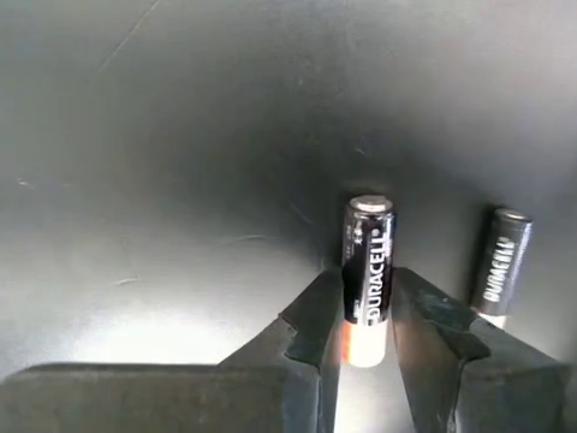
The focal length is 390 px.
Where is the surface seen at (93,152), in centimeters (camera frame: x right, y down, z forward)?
(-4.7, -1.6, 10.0)

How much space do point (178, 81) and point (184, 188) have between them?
0.026 m

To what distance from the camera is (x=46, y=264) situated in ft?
0.368

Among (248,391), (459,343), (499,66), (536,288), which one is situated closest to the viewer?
(248,391)

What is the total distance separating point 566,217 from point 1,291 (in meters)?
0.159

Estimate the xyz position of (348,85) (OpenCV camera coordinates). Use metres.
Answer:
(0.014, -0.031, 0.091)

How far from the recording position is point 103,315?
11.8 cm

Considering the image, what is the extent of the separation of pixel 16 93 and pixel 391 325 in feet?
0.371

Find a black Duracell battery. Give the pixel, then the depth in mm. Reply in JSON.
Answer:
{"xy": [367, 276], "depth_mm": 98}

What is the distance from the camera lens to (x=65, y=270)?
4.43 inches

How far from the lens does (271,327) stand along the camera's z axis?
72 mm

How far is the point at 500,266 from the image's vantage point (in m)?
0.100

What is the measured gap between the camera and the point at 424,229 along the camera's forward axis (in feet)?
0.338

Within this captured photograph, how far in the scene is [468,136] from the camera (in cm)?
9.3

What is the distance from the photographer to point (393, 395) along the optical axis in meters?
0.126

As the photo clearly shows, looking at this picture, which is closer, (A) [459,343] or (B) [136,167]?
(A) [459,343]

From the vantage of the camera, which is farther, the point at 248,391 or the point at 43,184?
the point at 43,184

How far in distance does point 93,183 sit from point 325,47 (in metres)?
0.066
